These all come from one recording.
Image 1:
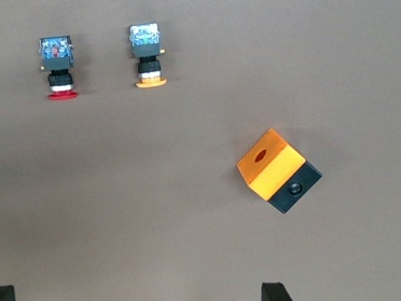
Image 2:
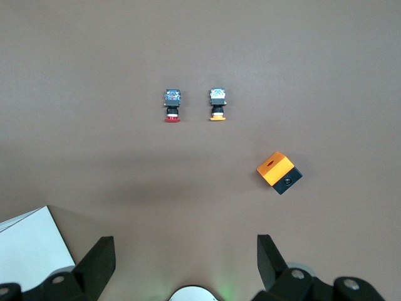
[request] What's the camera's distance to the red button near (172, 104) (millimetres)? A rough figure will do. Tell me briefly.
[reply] Close to 587 millimeters.
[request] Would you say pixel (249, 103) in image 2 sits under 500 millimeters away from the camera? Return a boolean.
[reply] False
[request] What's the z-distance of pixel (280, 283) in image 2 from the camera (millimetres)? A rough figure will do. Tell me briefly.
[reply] 100 millimeters, roughly.
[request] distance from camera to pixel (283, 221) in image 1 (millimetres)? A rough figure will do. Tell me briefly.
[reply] About 635 millimeters from the camera.
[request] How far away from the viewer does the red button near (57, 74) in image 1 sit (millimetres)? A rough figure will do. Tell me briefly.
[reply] 503 millimeters, roughly.
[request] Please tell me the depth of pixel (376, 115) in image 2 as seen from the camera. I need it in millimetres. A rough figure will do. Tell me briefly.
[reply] Around 609 millimeters.
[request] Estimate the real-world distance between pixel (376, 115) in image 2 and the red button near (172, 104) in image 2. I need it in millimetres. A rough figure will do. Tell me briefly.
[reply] The distance is about 514 millimeters.
